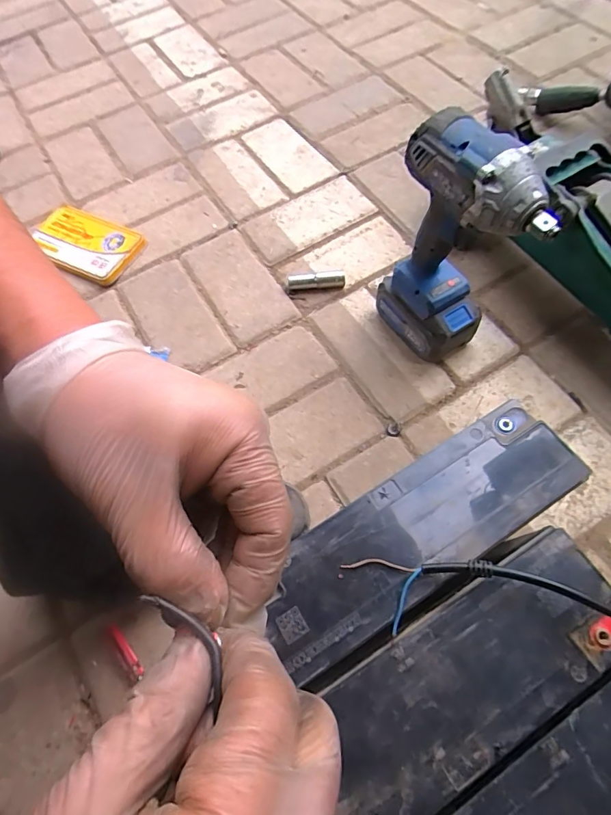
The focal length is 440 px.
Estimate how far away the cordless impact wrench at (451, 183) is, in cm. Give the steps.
Edges: (523, 141), (388, 327)
Actual span parallel to the image plane ~ 23.3 cm
Span in the image = sqrt((523 - 388)**2 + (327 - 141)**2) = 230 px
Depth = focal length * actual span / span in the image = 440 * 23.3 / 230 = 44.6 cm
